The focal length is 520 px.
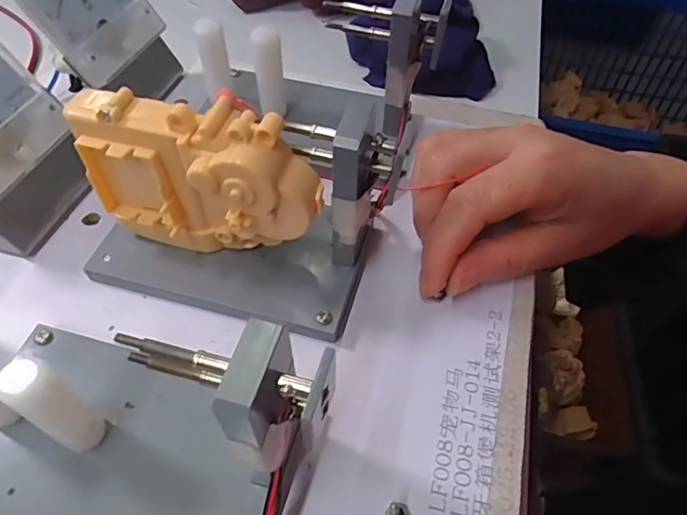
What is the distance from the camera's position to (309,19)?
52.3 cm

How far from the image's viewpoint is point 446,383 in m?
0.217

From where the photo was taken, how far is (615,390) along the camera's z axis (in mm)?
919

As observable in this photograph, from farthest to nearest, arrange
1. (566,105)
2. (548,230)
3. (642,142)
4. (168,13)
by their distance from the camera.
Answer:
(566,105)
(642,142)
(168,13)
(548,230)

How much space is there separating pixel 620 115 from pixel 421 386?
1627mm

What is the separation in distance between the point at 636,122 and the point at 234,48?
1.461 meters

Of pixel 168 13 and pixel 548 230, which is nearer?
pixel 548 230

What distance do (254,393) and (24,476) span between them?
4.57 inches

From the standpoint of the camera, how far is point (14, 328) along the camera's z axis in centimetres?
23.3

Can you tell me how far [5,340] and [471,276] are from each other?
0.205 metres

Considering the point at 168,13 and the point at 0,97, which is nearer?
the point at 0,97

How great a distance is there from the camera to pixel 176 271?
0.239 m

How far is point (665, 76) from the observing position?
4.886 feet

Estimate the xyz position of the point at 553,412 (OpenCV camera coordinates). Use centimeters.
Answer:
(38.0, 28.0, 91.8)

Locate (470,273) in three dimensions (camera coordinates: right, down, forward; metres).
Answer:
(0.057, 0.007, 0.228)

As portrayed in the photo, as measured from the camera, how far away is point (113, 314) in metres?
0.236

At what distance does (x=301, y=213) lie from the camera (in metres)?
0.201

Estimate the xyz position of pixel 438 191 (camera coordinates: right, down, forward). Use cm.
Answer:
(4.3, -2.9, 23.0)

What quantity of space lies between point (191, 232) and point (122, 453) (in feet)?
0.311

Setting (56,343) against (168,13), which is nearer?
(56,343)

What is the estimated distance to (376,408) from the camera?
0.210 m

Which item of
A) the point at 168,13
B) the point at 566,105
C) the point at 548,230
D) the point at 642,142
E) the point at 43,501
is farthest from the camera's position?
the point at 566,105

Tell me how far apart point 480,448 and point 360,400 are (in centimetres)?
5.1
